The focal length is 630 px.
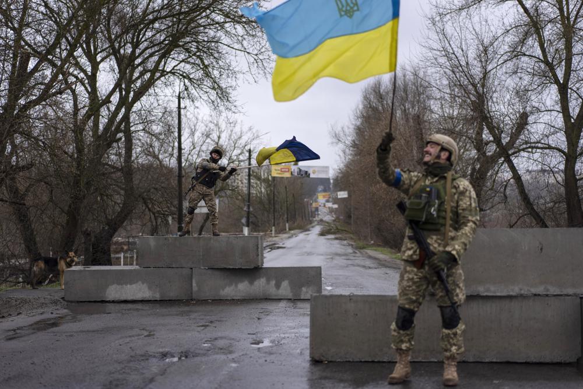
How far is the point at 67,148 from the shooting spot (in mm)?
16234

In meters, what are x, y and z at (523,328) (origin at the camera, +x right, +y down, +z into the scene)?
(2.16, 1.24, 5.85)

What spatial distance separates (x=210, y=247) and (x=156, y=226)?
53.9 ft

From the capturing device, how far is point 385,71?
18.1 feet

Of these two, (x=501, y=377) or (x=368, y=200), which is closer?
(x=501, y=377)

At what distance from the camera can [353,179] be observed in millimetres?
48531

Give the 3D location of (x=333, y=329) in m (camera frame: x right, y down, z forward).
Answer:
(0.39, 1.26, 5.85)

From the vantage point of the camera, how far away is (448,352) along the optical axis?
499 centimetres

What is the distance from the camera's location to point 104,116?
24.4m

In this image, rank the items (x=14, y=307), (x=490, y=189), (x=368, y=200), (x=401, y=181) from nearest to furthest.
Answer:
(x=401, y=181) → (x=14, y=307) → (x=490, y=189) → (x=368, y=200)

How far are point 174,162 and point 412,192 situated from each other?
36755 mm

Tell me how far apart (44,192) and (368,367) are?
1500cm

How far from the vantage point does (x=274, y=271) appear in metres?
12.0

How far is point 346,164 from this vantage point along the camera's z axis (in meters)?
60.0

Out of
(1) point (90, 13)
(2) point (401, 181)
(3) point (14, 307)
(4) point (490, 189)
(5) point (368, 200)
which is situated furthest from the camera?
(5) point (368, 200)

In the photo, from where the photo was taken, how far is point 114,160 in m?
25.3

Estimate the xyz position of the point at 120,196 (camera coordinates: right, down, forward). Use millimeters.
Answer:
(-6938, 95, 25547)

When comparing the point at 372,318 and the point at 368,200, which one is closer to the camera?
the point at 372,318

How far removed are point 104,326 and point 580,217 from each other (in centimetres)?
1572

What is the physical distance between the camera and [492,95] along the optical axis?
20656 mm

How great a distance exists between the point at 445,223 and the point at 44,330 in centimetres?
576

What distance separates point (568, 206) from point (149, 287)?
1355 cm

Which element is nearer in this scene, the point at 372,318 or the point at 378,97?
the point at 372,318
